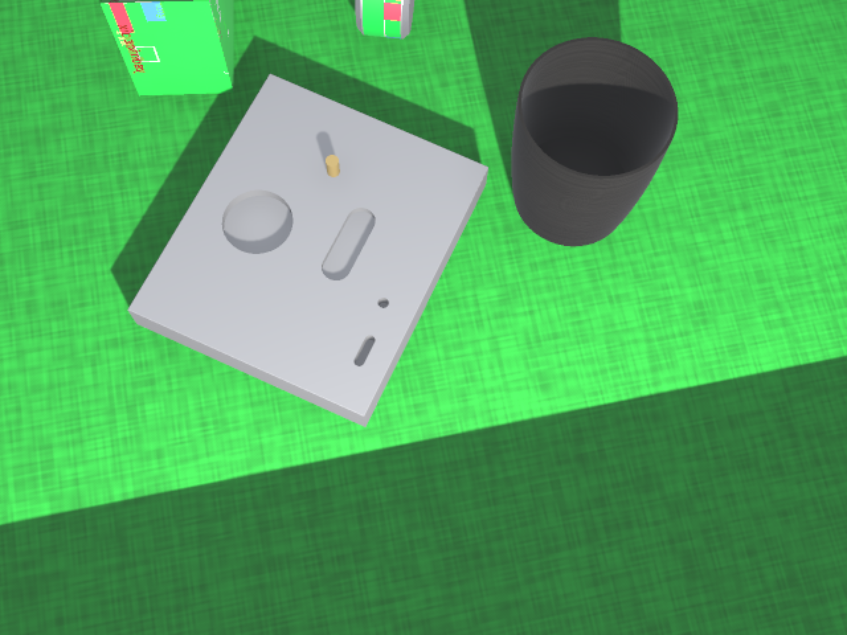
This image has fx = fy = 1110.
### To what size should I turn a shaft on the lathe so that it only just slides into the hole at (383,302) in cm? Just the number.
0.7

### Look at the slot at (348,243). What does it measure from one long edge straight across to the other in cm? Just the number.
1.8

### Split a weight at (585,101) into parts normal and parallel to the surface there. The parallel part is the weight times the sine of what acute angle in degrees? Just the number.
86

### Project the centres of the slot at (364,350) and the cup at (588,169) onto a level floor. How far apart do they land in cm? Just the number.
18.1

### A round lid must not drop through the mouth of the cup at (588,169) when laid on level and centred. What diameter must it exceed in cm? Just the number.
9.0

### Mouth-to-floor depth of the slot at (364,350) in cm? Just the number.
0.9

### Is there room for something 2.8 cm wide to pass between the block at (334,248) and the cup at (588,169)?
No.

